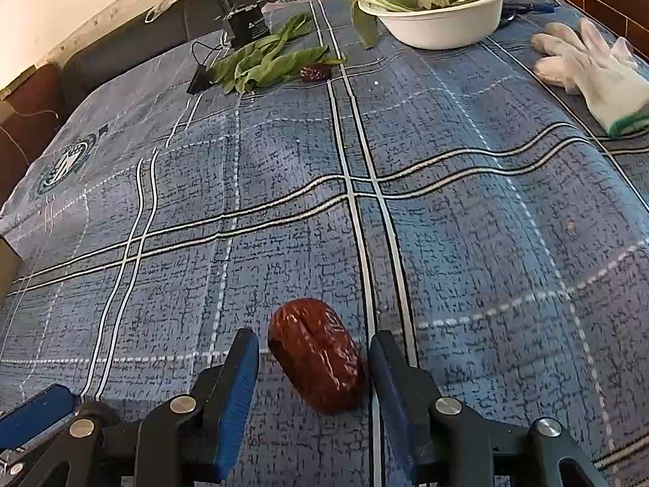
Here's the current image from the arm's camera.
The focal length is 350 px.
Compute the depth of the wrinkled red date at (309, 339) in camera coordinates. That's 115 millimeters.
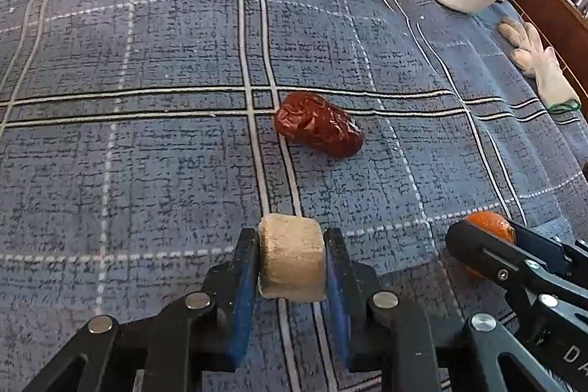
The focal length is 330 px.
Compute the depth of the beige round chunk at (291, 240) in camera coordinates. That's 112 millimeters.
